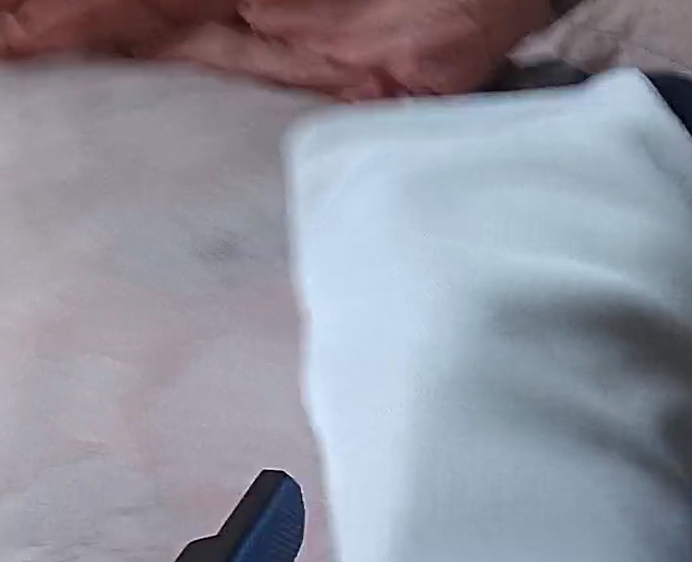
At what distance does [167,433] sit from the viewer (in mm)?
185

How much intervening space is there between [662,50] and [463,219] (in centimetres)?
36.0

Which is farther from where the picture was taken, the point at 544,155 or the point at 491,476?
the point at 544,155

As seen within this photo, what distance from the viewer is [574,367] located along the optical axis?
0.304ft

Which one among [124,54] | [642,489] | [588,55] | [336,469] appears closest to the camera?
[642,489]

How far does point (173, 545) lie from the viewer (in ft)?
0.494

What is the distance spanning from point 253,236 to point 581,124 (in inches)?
7.34

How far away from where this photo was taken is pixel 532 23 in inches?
19.23

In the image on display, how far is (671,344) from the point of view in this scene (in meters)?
0.095

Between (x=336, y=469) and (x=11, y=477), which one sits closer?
(x=336, y=469)

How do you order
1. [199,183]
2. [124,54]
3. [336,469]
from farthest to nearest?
1. [124,54]
2. [199,183]
3. [336,469]

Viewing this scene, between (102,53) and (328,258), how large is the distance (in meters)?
0.507

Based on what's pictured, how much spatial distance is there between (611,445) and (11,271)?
0.874 ft

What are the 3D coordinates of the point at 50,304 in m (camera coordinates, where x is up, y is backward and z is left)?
(-0.008, -0.236, 0.129)

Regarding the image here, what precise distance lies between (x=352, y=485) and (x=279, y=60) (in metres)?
0.461

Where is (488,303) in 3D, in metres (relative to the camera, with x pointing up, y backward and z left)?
(-0.004, -0.101, -0.025)

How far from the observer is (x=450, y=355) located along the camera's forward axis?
0.096m

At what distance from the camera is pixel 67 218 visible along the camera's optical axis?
29.3 centimetres

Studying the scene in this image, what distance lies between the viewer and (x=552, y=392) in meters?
0.090

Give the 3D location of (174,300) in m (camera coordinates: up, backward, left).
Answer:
(-0.007, -0.244, 0.073)

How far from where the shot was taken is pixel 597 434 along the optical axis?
8.6cm

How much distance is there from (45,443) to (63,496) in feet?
0.078

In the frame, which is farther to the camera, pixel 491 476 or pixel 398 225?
pixel 398 225
